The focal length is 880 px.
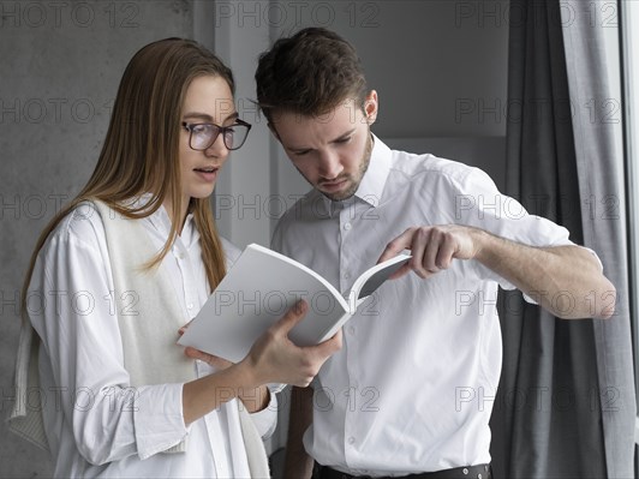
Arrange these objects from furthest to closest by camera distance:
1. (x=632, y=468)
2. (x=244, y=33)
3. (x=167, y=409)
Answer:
(x=244, y=33)
(x=632, y=468)
(x=167, y=409)

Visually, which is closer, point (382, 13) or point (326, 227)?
point (326, 227)

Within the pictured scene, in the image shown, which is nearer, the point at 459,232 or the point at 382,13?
the point at 459,232

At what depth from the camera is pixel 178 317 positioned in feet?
5.41

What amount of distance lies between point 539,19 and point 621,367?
1257mm

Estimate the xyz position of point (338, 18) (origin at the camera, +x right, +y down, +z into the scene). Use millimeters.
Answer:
(85, -1004, 3991)

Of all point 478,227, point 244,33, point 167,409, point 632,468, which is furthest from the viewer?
point 244,33

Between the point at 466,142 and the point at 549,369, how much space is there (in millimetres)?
1184

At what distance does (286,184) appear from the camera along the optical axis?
3.97 m

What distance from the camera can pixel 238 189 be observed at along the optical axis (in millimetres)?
3640

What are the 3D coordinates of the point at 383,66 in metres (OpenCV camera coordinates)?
(0.29, -0.78, 3.96)

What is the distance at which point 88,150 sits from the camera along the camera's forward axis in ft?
12.1

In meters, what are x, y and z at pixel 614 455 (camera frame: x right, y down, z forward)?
(0.87, 0.64, 2.58)

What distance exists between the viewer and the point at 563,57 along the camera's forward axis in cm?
288

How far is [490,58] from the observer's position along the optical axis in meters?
3.92

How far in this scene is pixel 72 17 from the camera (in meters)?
3.72

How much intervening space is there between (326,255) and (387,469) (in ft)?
1.59

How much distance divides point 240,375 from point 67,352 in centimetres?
30

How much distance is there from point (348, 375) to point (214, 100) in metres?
0.64

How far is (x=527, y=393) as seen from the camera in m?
2.93

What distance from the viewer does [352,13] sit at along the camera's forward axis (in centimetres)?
399

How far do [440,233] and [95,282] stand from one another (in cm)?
62
